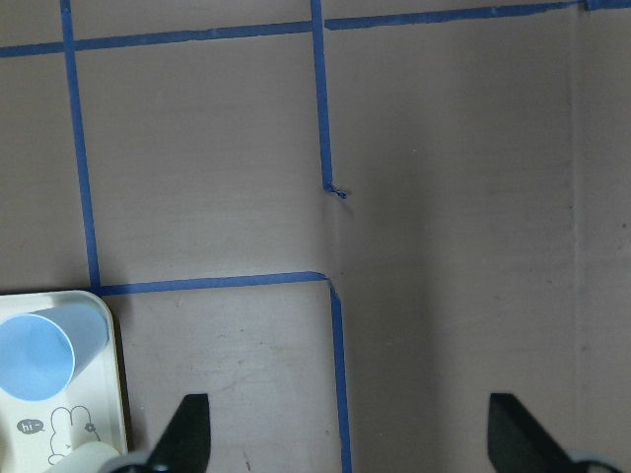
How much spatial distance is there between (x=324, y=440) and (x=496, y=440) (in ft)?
1.205

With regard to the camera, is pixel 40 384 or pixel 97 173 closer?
pixel 40 384

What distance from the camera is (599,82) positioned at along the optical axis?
0.437 metres

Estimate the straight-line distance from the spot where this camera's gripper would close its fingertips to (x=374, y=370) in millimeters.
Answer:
318

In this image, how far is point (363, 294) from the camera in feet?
1.505

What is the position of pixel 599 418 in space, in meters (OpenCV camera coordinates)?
(0.289, 0.184, 0.467)

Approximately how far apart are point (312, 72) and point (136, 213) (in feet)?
0.727

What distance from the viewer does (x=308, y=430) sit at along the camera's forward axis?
0.472 meters

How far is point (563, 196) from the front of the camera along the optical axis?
448mm

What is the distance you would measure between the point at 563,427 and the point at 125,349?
45.7 cm

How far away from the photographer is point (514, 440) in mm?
127

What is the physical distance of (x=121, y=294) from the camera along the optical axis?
465mm

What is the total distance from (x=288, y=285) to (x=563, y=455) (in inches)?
14.13

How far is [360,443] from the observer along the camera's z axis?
0.473m

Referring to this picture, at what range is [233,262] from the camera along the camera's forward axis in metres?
0.458

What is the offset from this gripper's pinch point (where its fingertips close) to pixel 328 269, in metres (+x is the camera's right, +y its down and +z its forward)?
(-0.002, -0.026, 0.297)

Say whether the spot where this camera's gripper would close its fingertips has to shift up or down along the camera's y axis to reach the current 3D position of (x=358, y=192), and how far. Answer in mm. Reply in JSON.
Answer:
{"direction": "up", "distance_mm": 103}

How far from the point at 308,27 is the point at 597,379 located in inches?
17.90

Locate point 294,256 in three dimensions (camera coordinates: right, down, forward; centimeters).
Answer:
(-2.4, 1.8, 45.7)

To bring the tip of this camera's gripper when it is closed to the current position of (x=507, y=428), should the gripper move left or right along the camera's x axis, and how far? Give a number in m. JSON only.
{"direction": "right", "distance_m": 0.042}

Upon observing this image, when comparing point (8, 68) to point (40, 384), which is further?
point (8, 68)

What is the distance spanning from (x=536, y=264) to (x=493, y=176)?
0.321 ft

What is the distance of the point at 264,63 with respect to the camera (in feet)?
1.445

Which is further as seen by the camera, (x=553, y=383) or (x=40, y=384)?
(x=553, y=383)

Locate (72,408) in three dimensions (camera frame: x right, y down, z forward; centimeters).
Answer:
(-25.6, 17.8, 47.6)
